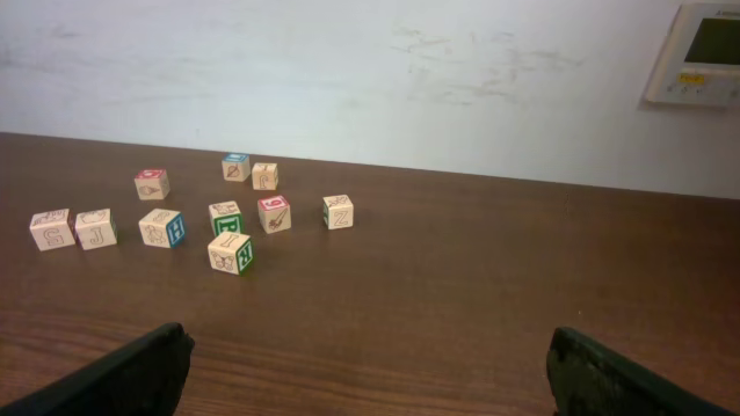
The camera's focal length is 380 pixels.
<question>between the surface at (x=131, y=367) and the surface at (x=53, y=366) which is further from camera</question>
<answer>The surface at (x=53, y=366) is more distant.</answer>
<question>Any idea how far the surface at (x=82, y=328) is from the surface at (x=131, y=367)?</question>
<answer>Around 30.5 cm.</answer>
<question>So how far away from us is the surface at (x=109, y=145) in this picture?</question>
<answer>63.9 cm.</answer>
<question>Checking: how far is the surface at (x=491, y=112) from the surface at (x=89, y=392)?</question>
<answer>About 58.4 cm apart.</answer>
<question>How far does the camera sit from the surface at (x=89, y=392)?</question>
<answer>Estimated at 6.2 cm.</answer>
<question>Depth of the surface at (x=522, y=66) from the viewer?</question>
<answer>The surface at (x=522, y=66) sits about 53.2 cm away.</answer>
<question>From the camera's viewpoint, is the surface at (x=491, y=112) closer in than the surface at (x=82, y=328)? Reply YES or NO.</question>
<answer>NO</answer>
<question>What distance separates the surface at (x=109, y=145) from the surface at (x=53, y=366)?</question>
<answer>My estimate is 48.3 cm.</answer>
